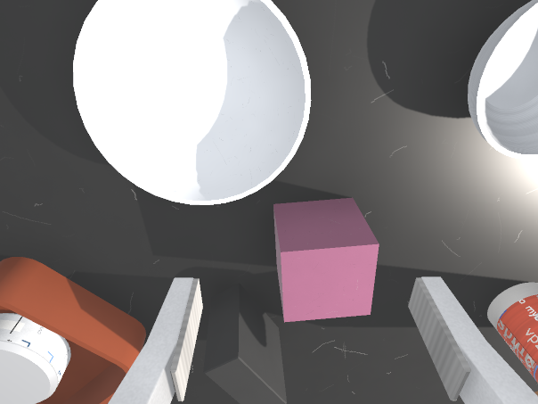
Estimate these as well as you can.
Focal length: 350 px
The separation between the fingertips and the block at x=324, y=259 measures 9cm.
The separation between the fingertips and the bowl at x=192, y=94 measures 15cm.
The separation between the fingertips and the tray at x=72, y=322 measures 22cm.
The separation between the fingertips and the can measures 27cm.
